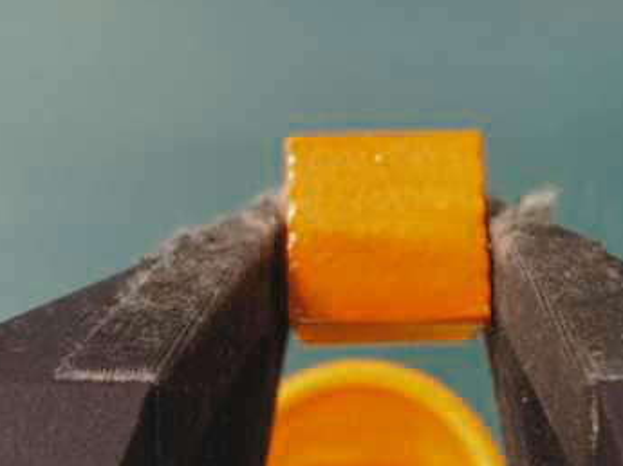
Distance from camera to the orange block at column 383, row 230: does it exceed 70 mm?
yes
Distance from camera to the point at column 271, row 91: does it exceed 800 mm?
no
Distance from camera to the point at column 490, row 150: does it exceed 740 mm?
no
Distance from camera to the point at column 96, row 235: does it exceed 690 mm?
no
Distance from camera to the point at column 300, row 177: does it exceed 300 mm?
no
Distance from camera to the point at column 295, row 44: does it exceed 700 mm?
no
